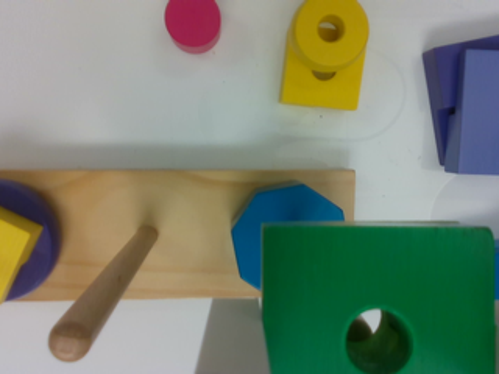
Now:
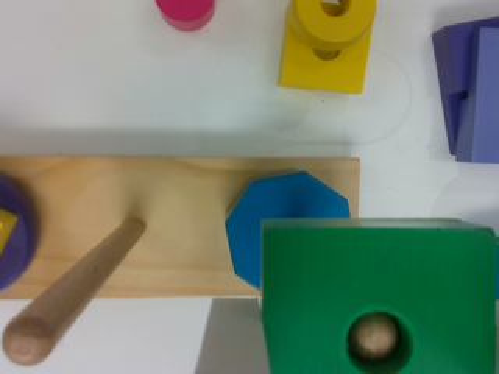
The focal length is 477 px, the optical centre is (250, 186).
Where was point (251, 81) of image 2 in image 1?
[255, 99]
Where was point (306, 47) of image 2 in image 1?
[305, 69]
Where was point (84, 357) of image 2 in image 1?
[102, 354]
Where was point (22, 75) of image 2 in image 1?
[44, 95]
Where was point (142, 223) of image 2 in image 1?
[155, 231]
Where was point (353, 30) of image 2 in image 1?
[347, 54]
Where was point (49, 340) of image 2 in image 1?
[87, 340]
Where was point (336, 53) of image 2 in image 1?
[332, 74]
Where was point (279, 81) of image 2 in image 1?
[281, 99]
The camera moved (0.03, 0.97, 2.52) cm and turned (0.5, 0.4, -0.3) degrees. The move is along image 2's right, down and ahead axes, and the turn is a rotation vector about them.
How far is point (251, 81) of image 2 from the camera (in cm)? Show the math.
Same point in image 1: (255, 99)
Lens distortion: small
Without the rotation = (255, 99) rotated by (-0.5, -0.4, 0.3) degrees = (252, 103)
Shift in y = 103 − 81 = 22 px
Pixels from centre = 103 − 186 = -83 px
Depth = (focal length × move down − pixels from centre × move ahead) / shift = (477 × 0.97 − (-83) × 2.52) / 22 = (462.69 − (-209.16)) / 22 = 671.85 / 22 = 30.5 cm
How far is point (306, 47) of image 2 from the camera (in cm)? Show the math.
Same point in image 1: (305, 69)
Lens distortion: small
Without the rotation = (305, 69) rotated by (-0.5, -0.4, 0.3) degrees = (302, 74)
Shift in y = 74 − 47 = 27 px
Pixels from centre = 74 − 186 = -112 px
Depth = (focal length × move down − pixels from centre × move ahead) / shift = (477 × 0.97 − (-112) × 2.52) / 27 = (462.69 − (-282.24)) / 27 = 744.93 / 27 = 27.6 cm
